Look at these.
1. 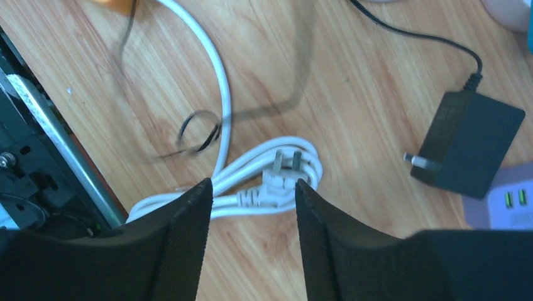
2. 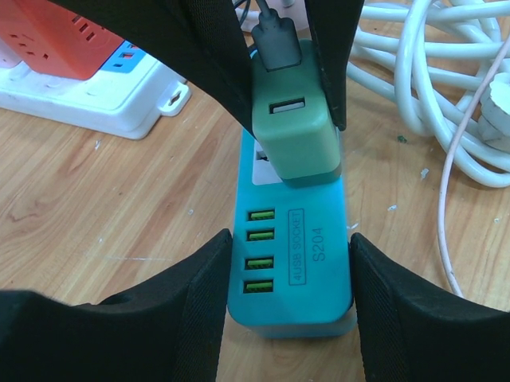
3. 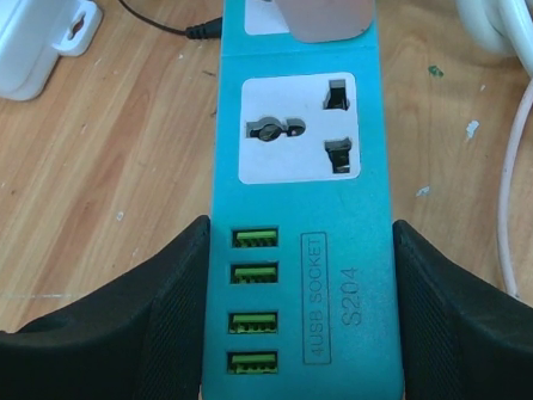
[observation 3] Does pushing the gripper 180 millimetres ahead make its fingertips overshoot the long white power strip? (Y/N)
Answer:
Y
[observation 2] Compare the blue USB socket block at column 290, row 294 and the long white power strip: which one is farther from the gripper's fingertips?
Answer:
long white power strip
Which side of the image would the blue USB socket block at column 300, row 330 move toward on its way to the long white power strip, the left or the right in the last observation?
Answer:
left
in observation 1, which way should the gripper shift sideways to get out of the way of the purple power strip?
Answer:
left
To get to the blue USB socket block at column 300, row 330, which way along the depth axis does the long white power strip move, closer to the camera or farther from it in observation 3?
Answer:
closer
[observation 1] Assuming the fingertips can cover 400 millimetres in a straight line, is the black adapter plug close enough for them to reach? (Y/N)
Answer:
Y
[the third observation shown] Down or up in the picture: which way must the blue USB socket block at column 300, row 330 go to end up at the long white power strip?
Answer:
up
